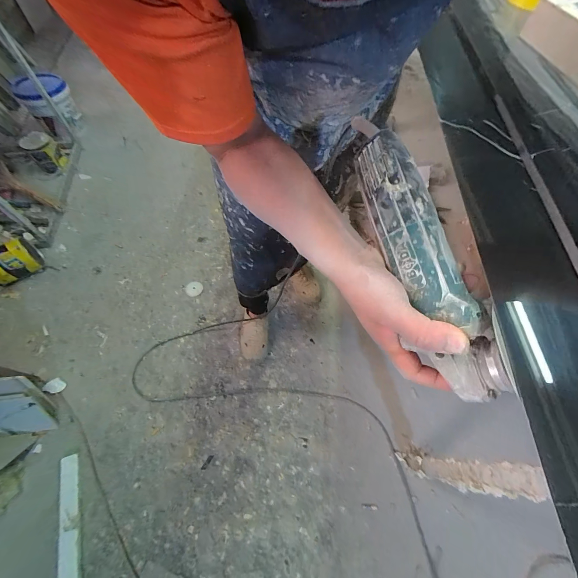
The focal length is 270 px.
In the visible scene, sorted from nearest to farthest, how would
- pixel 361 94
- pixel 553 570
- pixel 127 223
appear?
pixel 361 94 < pixel 553 570 < pixel 127 223

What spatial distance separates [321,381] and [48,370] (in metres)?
1.002

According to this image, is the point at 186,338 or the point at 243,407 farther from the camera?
the point at 186,338

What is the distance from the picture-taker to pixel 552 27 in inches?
17.36

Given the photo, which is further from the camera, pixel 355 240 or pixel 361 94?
pixel 361 94

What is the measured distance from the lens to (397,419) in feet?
3.186

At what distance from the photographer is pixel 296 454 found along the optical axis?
0.909m

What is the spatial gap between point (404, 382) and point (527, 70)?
3.003 feet

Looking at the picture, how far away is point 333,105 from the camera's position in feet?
1.191

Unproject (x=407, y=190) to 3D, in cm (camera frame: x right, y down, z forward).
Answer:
(10.8, -9.0, 24.9)

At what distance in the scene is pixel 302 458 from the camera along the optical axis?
902 millimetres

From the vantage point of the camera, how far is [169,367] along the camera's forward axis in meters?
1.047

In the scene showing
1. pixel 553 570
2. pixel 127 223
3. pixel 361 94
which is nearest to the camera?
pixel 361 94

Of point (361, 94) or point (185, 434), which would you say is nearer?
point (361, 94)

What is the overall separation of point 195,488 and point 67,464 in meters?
0.398

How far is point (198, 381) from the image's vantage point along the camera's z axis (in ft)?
3.357

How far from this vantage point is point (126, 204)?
1552 millimetres

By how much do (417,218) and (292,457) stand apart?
913mm

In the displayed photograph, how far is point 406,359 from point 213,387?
0.901 meters

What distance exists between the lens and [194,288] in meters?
1.228

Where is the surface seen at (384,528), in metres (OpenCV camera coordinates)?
(0.285, 0.715, 0.817)

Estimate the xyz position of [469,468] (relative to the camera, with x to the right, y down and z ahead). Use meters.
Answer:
(0.405, 0.403, 0.614)

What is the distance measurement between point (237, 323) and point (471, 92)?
3.262ft
